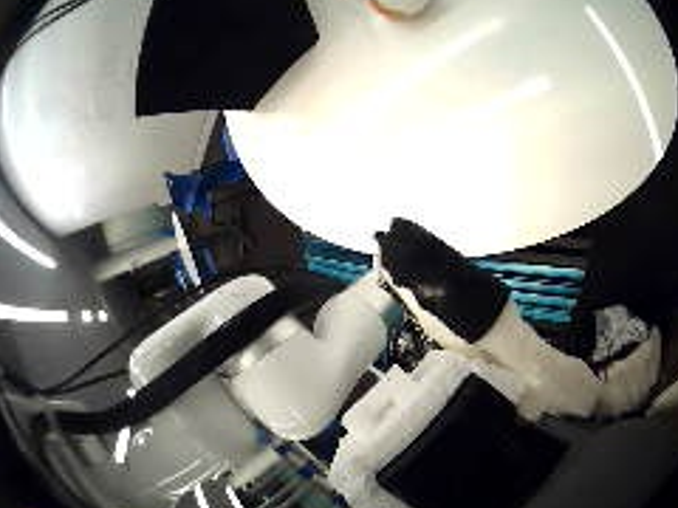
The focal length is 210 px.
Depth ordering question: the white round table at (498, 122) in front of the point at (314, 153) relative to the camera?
yes
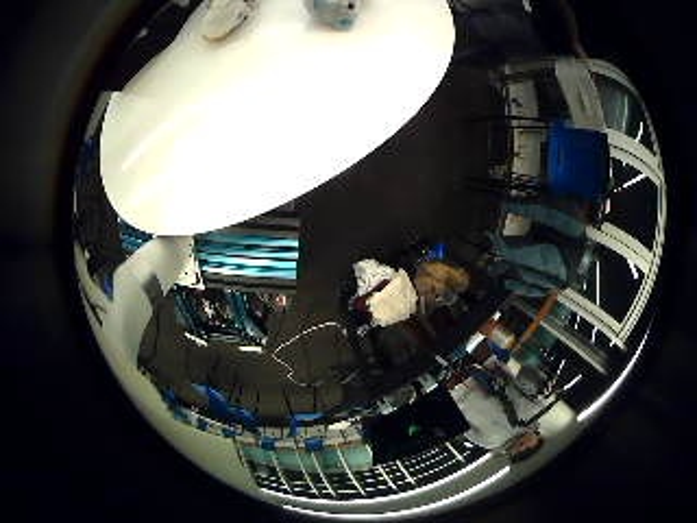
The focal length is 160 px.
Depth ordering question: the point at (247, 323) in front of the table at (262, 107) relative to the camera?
no
